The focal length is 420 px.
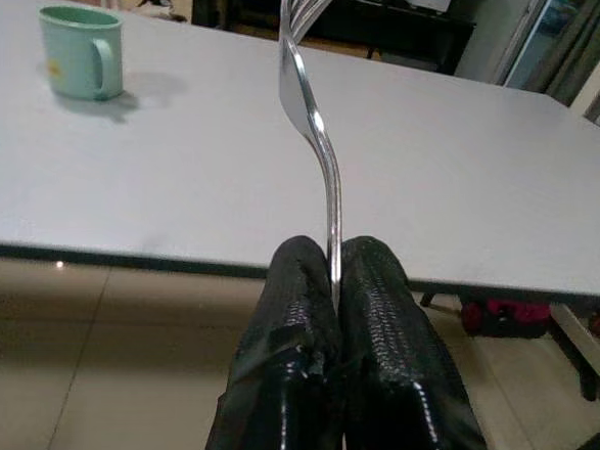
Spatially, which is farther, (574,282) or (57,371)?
(57,371)

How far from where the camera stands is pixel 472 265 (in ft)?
1.111

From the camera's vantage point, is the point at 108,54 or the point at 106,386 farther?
the point at 106,386

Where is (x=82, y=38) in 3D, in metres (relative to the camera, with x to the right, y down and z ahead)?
(-0.208, -0.178, 0.392)

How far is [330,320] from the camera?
0.068 meters

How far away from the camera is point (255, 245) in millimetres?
296

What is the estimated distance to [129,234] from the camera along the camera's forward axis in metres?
0.281

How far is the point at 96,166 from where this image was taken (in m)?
0.338

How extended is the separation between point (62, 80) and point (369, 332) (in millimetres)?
461

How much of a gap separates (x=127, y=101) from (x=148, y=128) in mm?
63

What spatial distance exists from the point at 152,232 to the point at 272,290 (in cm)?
23.7

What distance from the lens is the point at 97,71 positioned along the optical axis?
41.7 cm

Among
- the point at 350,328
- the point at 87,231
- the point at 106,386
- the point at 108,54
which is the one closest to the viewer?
the point at 350,328

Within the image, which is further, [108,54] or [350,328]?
[108,54]

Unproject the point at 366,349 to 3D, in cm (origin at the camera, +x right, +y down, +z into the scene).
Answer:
(1.0, 1.9, 6.2)

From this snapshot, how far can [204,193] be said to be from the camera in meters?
0.336

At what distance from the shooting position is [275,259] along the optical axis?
84mm

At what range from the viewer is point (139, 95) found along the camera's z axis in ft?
1.503

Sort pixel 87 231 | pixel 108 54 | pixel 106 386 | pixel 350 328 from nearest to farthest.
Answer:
pixel 350 328
pixel 87 231
pixel 108 54
pixel 106 386

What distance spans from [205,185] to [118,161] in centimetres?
7.9

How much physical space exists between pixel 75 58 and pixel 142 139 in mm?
113

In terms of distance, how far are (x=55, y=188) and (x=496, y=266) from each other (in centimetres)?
35.1

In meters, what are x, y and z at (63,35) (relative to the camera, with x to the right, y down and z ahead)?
(-0.223, -0.179, 0.388)
